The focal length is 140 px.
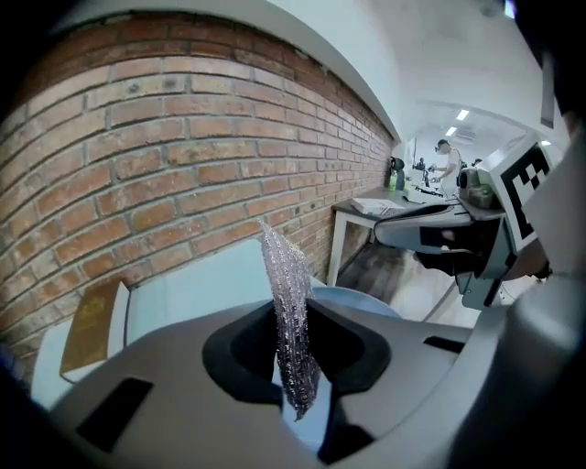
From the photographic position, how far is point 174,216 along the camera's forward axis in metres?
0.276

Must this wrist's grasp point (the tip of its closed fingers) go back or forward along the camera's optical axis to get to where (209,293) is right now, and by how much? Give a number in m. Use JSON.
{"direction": "forward", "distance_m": 0.146}

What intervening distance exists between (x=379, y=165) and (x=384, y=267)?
45.16 inches

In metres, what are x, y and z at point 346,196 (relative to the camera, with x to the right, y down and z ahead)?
(0.378, -0.223, 0.872)

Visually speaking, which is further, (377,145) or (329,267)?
(377,145)

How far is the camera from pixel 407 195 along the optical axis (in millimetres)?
906

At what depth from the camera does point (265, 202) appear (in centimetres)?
45.6

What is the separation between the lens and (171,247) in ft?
0.943

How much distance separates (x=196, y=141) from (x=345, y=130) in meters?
0.771

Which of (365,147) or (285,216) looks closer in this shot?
(285,216)

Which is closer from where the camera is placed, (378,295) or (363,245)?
(378,295)

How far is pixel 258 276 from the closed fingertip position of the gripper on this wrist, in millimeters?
220

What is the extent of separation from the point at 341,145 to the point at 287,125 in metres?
0.410

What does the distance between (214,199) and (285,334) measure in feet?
1.177

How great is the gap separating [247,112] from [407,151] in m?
2.810

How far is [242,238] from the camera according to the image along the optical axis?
1.411ft

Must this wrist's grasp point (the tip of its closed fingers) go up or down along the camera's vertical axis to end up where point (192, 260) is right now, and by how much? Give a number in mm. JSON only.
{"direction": "down", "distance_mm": 31}

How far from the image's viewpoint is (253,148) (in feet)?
1.196

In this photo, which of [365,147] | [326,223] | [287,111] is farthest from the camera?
[365,147]

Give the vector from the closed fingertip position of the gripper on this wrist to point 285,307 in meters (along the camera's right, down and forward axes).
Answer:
(-0.011, -0.007, -0.033)

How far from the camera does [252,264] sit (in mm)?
343

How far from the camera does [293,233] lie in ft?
1.963

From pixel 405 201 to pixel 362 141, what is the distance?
0.565m

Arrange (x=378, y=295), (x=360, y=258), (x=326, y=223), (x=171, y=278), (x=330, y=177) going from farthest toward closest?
1. (x=360, y=258)
2. (x=378, y=295)
3. (x=326, y=223)
4. (x=330, y=177)
5. (x=171, y=278)

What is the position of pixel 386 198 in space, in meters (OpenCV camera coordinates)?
(0.756, -0.247, 0.940)

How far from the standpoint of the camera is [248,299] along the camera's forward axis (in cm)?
25.1

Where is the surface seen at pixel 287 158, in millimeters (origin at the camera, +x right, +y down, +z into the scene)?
(-6, -253, 462)
